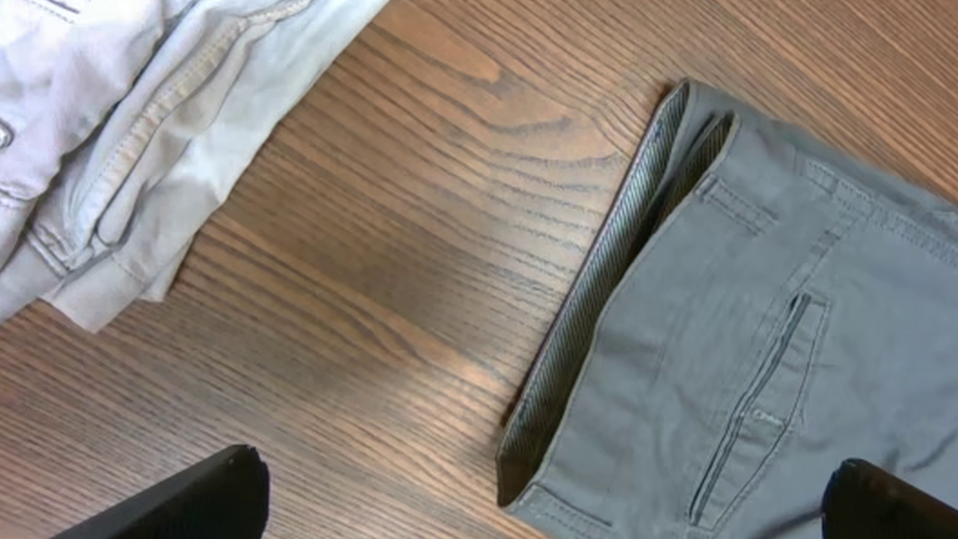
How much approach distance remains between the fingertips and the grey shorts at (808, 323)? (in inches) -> 8.1
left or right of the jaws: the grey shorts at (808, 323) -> right
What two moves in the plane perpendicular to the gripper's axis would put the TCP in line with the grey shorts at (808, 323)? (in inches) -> 5.6 to the right / 3.7 down
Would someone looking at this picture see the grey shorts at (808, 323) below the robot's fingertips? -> no
